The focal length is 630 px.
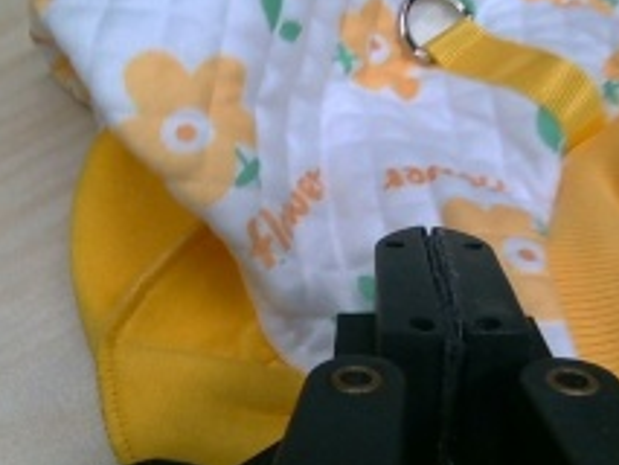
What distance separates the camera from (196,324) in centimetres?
12.2

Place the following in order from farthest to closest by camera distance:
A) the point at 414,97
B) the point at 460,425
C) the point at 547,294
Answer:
the point at 414,97, the point at 547,294, the point at 460,425

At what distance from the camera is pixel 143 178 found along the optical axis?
13.3cm

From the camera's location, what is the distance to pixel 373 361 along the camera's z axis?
74 mm

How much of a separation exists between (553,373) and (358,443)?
0.026m

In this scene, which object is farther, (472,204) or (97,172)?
(97,172)

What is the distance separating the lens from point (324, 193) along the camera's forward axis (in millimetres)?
122

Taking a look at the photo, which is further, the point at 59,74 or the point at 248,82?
the point at 59,74

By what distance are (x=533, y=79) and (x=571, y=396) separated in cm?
10.9

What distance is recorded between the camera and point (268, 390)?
0.351 ft

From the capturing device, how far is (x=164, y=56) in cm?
11.4

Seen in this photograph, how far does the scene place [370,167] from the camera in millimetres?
127

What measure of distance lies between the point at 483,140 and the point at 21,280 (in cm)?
10.8

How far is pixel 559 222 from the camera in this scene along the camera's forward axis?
12.4cm

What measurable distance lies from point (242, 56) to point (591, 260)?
2.99 inches

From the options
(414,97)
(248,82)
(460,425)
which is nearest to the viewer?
(460,425)

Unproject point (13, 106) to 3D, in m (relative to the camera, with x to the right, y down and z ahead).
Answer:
(-0.074, -0.032, 0.167)

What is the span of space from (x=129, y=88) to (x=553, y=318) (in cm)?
7.8

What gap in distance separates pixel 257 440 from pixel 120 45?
0.232 ft

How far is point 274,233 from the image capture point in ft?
0.349

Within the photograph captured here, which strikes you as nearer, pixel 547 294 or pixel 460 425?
pixel 460 425

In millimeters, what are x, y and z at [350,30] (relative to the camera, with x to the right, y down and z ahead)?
(11, -51, 162)

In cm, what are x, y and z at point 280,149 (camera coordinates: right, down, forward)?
(-0.5, -1.6, 12.3)
